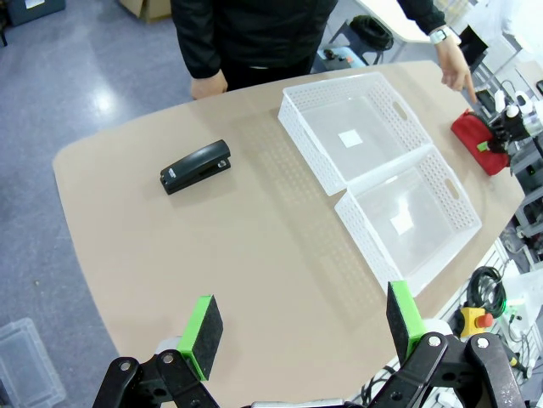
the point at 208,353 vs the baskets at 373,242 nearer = point at 208,353
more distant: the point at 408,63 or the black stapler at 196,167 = point at 408,63
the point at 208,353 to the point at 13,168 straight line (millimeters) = 1751
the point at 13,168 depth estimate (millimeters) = 1198
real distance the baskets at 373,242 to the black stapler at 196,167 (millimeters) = 308
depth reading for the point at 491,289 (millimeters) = 765
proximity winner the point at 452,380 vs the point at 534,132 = point at 452,380
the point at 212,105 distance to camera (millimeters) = 569
